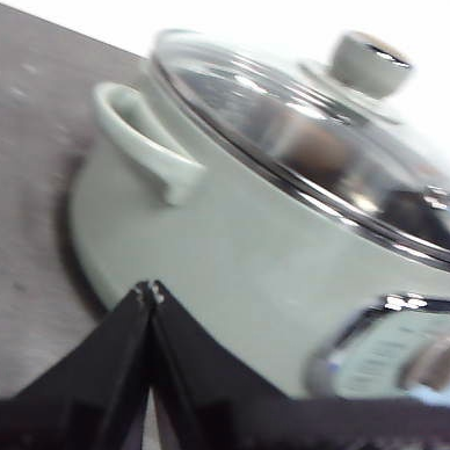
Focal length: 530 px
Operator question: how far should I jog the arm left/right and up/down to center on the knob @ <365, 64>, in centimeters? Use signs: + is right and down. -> (+11.8, -3.6)
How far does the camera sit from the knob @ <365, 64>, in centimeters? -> 28.8
